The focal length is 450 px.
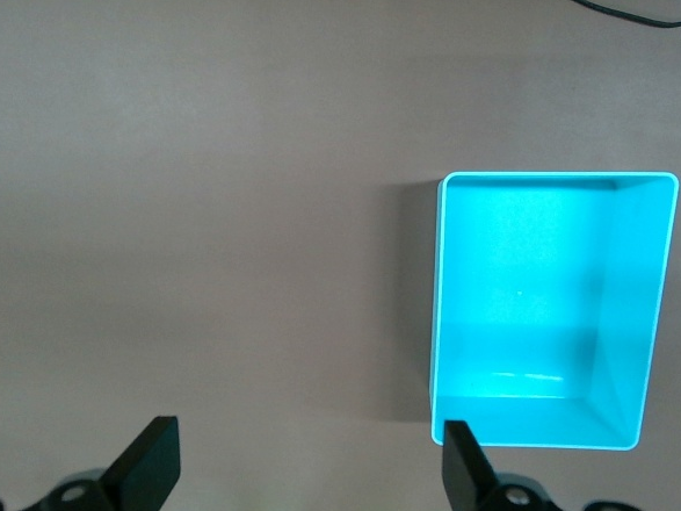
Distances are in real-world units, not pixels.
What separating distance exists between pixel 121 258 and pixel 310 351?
0.271 metres

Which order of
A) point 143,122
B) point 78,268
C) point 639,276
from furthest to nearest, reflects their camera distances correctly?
point 78,268
point 143,122
point 639,276

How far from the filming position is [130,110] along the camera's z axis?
54.0cm

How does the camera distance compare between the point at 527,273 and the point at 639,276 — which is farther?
the point at 527,273

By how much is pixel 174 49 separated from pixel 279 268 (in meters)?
0.283

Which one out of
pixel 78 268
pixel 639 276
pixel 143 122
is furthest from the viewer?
pixel 78 268

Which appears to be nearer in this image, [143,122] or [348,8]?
[348,8]

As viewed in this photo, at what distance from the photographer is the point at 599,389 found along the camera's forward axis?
1.790 feet

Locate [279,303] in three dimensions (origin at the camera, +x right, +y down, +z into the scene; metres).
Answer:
(-0.078, 0.062, 0.573)

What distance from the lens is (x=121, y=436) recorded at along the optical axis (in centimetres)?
62.8

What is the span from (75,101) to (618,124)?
25.08 inches

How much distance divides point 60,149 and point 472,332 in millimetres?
561

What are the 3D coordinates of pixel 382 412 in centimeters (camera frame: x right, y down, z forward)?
(5.6, 21.0, 59.3)

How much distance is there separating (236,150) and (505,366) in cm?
43.1

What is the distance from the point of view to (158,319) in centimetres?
59.0

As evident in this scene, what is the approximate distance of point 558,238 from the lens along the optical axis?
0.535 meters

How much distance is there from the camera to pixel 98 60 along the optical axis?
0.532m

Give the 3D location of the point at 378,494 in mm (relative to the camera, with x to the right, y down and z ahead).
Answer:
(54, 334, 617)

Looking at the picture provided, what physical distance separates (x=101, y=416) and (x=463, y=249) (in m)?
0.543

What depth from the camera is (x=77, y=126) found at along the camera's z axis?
0.548 m

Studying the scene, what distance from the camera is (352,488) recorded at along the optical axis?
2.030 ft

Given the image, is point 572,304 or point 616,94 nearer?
point 616,94

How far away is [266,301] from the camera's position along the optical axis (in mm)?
573
